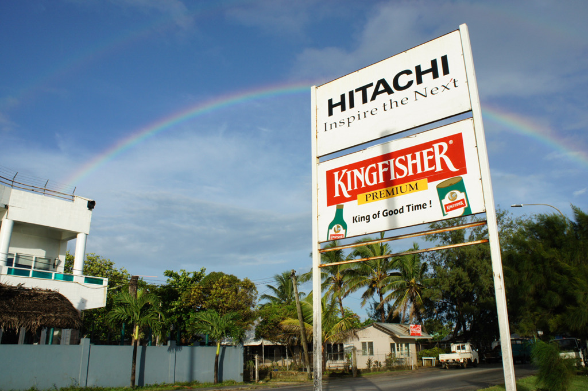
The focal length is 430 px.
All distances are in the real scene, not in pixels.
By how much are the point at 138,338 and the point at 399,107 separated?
653 inches

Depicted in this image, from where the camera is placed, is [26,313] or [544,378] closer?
[544,378]

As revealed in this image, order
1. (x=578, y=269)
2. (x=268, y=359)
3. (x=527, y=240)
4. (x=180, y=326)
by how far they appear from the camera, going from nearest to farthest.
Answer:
(x=578, y=269), (x=527, y=240), (x=180, y=326), (x=268, y=359)

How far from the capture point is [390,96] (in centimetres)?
843

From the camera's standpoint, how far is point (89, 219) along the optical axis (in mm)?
24188

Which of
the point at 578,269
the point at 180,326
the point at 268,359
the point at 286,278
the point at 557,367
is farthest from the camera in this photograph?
the point at 286,278

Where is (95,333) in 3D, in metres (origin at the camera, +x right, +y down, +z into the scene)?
(-17.19, 11.96, 36.78)

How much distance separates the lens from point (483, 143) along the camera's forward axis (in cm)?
702

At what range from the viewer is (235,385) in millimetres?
22297

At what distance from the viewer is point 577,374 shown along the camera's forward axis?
55.0 ft

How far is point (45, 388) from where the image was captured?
1655 cm

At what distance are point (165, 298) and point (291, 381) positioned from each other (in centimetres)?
1087

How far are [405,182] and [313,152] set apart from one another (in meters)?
2.29

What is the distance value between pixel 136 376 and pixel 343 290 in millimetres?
22688

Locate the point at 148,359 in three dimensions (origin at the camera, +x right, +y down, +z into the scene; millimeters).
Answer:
(-7031, 7933, 20562)

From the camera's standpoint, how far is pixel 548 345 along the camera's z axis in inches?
390

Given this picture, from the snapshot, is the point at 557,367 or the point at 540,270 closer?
the point at 557,367

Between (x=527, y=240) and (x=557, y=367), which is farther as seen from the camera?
(x=527, y=240)

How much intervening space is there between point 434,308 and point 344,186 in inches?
1592

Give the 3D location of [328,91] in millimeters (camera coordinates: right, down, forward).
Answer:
(771, -2321, 9453)

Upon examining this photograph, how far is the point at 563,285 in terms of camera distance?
1548 cm

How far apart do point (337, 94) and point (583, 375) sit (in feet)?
49.8

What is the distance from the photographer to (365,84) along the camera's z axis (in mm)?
8883
